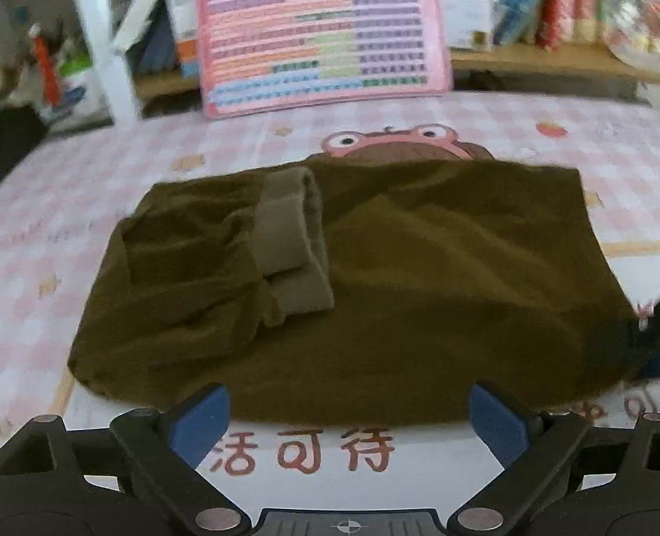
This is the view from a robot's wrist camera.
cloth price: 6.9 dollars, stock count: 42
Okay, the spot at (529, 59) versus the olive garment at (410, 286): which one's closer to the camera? olive garment
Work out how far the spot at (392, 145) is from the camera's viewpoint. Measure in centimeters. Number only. 43.3
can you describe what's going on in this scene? a piece of olive-brown cloth lies partly folded on a table with a pink checked cover that has cartoon pictures and red chinese characters on it. behind it there's a pink-edged chart and some books and other clutter. the open gripper is at the bottom of the view.
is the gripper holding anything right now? no, its jaws are open and there's nothing between them.
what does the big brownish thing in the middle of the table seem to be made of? it looks like soft fabric, maybe something a bit velvety.
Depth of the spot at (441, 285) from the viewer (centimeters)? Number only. 26.6
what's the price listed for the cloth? the cloth is listed at 6.9 dollars.
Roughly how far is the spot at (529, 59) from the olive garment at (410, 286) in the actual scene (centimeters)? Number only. 45.6
